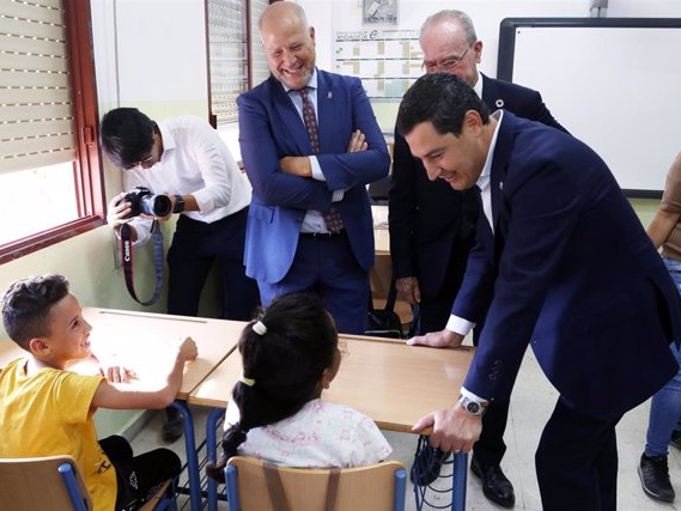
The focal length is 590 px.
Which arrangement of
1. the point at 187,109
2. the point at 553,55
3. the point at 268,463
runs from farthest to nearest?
the point at 553,55, the point at 187,109, the point at 268,463

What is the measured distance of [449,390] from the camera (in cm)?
154

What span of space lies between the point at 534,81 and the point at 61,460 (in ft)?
13.3

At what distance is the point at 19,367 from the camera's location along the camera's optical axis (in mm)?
1503

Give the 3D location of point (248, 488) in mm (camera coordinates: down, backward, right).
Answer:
(463, -1180, -183)

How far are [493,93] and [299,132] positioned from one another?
2.29 feet

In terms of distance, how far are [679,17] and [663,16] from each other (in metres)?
0.10

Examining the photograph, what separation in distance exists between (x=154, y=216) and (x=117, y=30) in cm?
80

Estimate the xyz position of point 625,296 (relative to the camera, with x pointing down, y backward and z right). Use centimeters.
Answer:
(9, -128, 61)

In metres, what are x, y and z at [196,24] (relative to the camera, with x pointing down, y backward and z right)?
(-1.23, -3.15, -0.76)

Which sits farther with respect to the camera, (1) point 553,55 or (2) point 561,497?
(1) point 553,55

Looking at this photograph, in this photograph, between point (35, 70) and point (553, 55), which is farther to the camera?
point (553, 55)

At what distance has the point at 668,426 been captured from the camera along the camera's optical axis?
2.23 metres

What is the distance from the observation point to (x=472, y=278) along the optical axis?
64.7 inches

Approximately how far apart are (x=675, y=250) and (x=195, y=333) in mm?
1744

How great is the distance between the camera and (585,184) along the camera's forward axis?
47.3 inches

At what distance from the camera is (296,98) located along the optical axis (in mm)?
2011

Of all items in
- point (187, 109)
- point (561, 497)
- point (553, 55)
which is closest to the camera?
point (561, 497)

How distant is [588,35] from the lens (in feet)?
13.6

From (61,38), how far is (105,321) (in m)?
1.06

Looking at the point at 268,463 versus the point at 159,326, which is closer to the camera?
the point at 268,463

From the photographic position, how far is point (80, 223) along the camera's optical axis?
228cm

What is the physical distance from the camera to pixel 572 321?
130 centimetres
